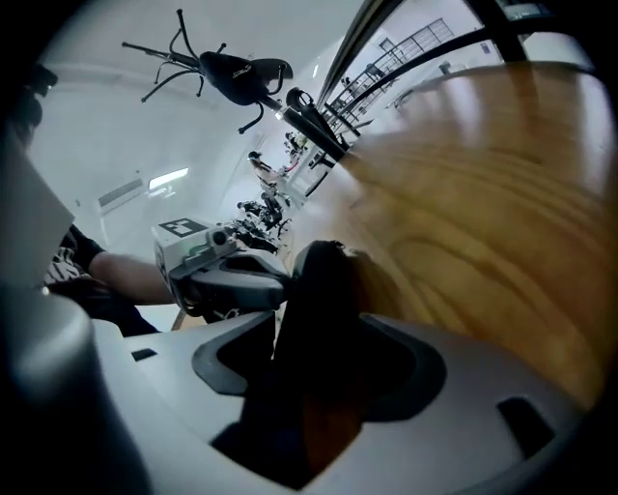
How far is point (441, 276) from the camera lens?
0.270ft

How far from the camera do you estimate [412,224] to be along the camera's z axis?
4.89 inches

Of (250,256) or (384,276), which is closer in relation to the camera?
(384,276)

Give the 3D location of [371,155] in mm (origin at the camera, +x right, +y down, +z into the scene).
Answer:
(124, -184, 272)

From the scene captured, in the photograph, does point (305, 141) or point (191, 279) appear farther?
point (305, 141)

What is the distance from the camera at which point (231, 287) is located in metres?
0.113

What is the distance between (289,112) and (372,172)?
0.358 m

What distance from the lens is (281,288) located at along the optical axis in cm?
11.3

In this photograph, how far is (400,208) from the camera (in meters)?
0.148

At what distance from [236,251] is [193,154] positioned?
5091 millimetres

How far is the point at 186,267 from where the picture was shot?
0.421ft

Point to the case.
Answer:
(324, 308)

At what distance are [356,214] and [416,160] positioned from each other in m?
0.113

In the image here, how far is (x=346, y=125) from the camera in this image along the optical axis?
1.164 metres

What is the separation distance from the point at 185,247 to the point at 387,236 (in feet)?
0.733

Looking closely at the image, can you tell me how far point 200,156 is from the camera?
3279mm

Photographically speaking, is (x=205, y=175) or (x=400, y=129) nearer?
(x=400, y=129)

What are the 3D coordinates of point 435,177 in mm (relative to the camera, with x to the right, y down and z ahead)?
(130, -68, 121)
